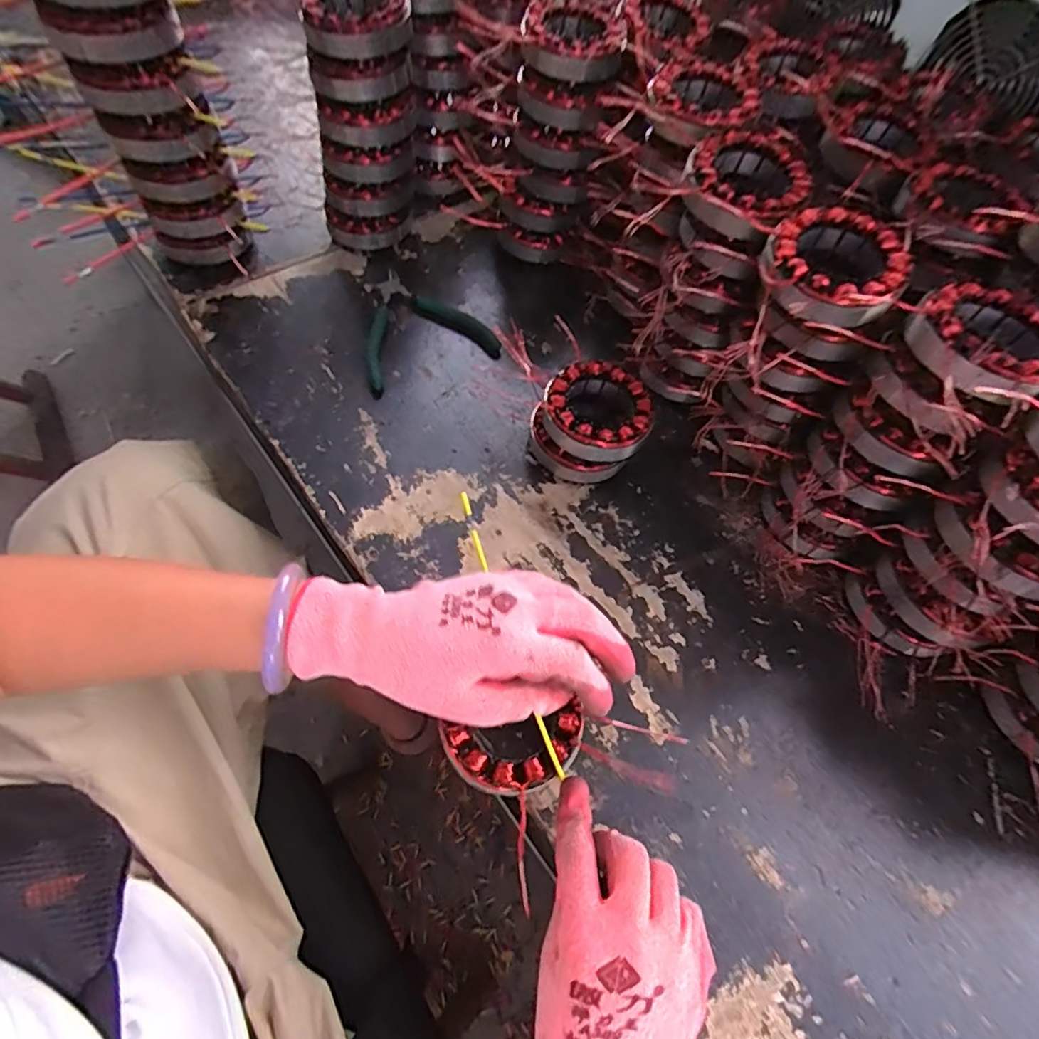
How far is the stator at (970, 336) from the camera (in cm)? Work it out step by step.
Edges: (905, 342), (1038, 342)
Real size parallel to the image plane ≈ 8.1 cm
Size in pixels = 1038 − 905 = 133 px
Focal length ≈ 550 px
Depth = focal length × real size / size in pixels = 550 × 8.1 / 133 = 33.5 cm
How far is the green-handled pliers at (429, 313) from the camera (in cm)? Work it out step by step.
Edges: (365, 347), (502, 347)
Real size parallel to the image plane ≈ 13.4 cm
Size in pixels = 502 − 365 = 137 px
Depth = focal length × real size / size in pixels = 550 × 13.4 / 137 = 53.8 cm
